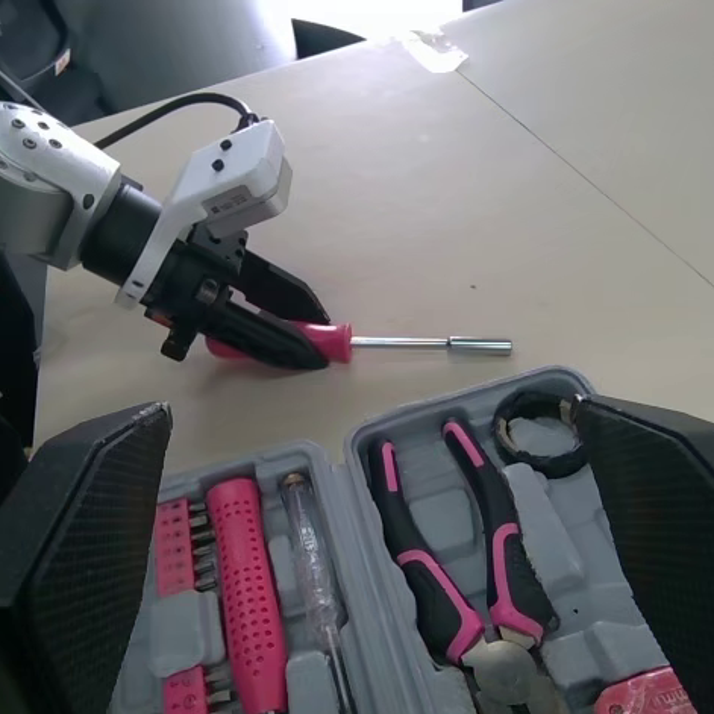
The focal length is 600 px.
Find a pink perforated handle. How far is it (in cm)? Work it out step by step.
Position in the image: (249, 605)
Opposite edges: (223, 602), (274, 594)
Span in pixels = √((274 - 223)² + (602 - 594)²) = 52 px
Actual span ≈ 2.1 cm
Depth = focal length · actual span / span in pixels = 600 · 2.1 / 52 = 24.2 cm
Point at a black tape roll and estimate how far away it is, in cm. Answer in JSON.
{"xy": [522, 405], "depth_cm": 28.7}
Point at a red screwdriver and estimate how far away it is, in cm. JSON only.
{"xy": [337, 341], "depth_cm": 34.1}
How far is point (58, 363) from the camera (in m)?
0.39
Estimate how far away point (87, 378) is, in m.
0.38
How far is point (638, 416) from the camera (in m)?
0.08
